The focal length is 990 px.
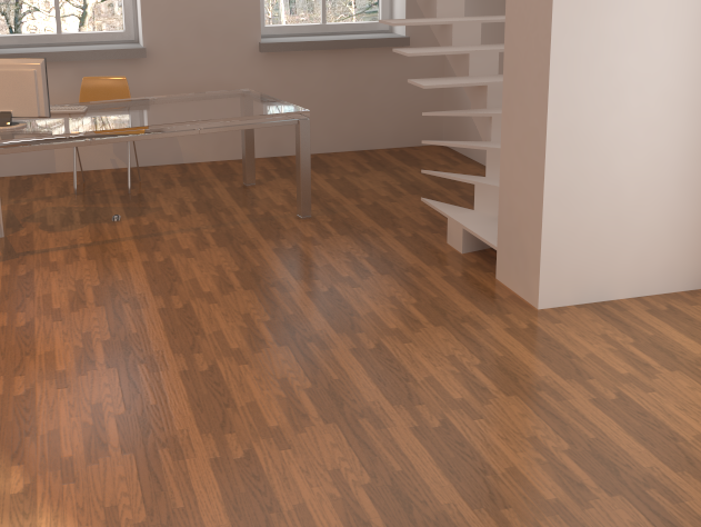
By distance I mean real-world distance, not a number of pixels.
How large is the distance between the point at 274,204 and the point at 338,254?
1.24 meters

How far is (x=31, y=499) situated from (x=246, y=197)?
4.05 meters

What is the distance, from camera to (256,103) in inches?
267

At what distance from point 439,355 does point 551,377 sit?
0.53 meters

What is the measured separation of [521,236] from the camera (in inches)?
206

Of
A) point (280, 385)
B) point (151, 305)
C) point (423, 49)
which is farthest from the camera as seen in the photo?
point (423, 49)

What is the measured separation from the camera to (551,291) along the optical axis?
16.9 ft

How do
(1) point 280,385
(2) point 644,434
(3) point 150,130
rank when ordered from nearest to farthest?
(2) point 644,434 → (1) point 280,385 → (3) point 150,130

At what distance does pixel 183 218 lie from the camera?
22.2 ft

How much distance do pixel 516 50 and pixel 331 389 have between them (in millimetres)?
2045

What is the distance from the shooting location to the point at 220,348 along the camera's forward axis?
15.4ft

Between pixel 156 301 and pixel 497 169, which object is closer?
pixel 156 301

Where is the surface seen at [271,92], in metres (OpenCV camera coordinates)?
(-0.68, -1.47, 8.40)

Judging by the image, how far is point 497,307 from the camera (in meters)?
5.18

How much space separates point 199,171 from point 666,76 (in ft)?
13.8

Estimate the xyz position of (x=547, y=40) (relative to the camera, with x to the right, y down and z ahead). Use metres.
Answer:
(0.96, -1.08, 4.74)

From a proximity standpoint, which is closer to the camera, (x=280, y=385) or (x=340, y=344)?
(x=280, y=385)

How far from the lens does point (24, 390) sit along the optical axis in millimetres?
4280

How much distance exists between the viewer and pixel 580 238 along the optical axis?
510 centimetres

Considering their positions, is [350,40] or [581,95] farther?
[350,40]

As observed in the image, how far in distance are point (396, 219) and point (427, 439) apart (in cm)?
302

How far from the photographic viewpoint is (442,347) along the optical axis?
185 inches

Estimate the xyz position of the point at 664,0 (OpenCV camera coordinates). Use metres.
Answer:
(1.55, -1.30, 4.83)
